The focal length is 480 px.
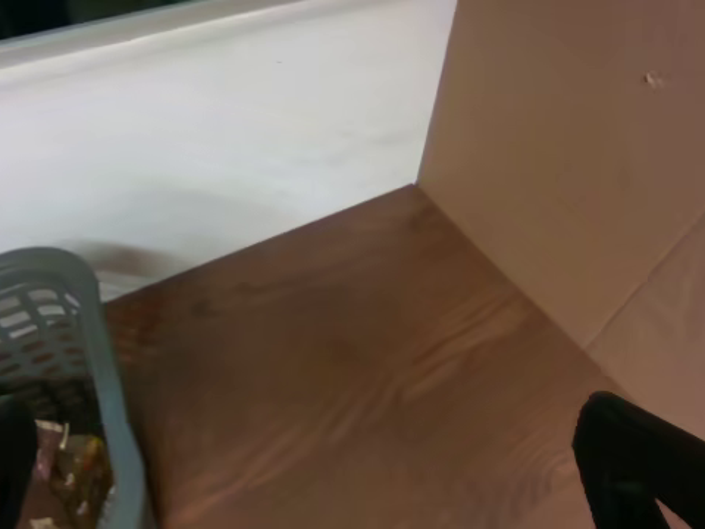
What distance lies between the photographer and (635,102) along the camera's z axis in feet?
1.718

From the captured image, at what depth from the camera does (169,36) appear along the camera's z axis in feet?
1.675

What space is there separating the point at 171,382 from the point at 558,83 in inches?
24.83

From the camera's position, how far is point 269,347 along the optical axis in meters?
0.687

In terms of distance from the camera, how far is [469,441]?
0.621m

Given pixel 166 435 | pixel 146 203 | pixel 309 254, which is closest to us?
pixel 166 435

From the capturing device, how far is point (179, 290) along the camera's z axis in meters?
0.740

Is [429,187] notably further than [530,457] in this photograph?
Yes

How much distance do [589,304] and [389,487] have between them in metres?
0.364

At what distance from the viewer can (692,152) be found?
0.495 meters

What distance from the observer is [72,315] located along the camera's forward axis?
46.2cm

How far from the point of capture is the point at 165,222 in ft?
2.241

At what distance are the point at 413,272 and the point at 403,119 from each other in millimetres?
253

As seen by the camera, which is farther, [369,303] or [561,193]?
[369,303]

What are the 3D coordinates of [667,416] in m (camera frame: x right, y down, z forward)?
(0.397, 0.193, 0.633)

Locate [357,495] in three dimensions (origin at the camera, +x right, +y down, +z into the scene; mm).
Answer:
(5, 275, 568)

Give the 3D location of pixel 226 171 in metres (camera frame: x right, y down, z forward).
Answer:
(-0.183, -0.135, 0.678)

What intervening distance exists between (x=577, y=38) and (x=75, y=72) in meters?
0.554

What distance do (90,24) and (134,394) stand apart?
18.12 inches

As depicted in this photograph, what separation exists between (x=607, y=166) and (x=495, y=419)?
34.2 centimetres

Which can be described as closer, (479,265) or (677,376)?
(677,376)

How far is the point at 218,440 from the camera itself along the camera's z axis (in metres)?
0.596

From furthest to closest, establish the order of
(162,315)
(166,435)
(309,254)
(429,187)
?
(429,187) > (309,254) > (162,315) > (166,435)
